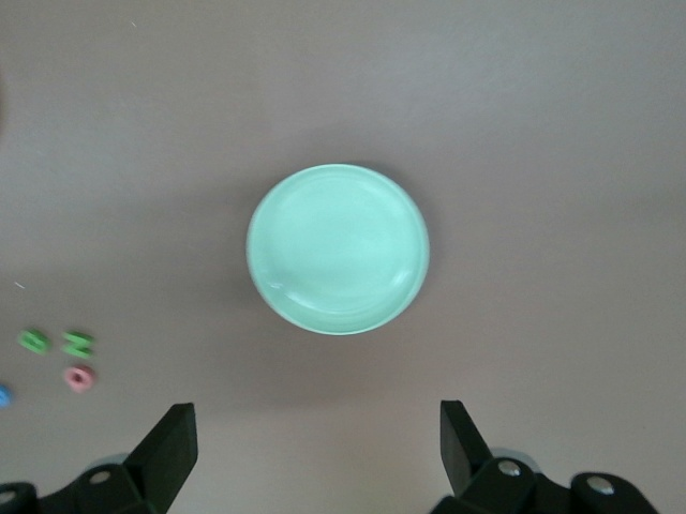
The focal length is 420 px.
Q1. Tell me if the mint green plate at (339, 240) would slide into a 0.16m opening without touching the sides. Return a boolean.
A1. False

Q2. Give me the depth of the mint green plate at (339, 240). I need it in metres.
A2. 0.480m.

